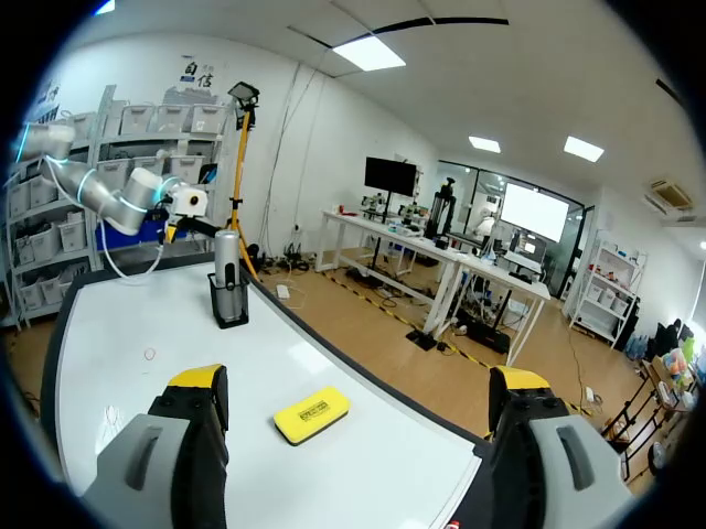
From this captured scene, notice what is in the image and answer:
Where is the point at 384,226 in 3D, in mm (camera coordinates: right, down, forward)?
(266, -445, 2357)

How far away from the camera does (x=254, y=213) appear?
2.47 meters

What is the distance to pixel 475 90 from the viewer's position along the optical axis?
2.03 meters

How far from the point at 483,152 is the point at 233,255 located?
5.62 metres

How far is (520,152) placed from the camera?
3.35 m

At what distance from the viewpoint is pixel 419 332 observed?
1.94 m

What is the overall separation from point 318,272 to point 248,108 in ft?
6.49

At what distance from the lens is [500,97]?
6.352 ft

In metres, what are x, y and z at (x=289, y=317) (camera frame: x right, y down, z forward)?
(-0.160, 0.112, 0.515)

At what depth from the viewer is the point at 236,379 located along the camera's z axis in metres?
0.31

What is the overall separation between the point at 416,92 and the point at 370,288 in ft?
9.55

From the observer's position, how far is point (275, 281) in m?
2.37

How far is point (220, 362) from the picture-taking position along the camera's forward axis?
334mm

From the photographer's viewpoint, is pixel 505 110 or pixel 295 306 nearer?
pixel 295 306

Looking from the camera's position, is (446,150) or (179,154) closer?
(179,154)

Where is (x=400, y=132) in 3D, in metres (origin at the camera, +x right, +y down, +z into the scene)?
(0.831, -2.686, 3.942)

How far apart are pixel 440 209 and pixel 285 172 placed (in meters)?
2.63

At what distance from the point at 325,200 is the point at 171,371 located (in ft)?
10.44

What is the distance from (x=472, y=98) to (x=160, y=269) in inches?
143.91

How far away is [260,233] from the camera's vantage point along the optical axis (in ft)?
8.61

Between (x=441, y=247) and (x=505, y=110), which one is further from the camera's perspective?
(x=505, y=110)

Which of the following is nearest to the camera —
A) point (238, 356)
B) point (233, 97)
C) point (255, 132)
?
point (238, 356)

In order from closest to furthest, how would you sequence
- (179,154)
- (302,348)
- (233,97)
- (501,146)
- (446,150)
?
(302,348), (179,154), (233,97), (501,146), (446,150)
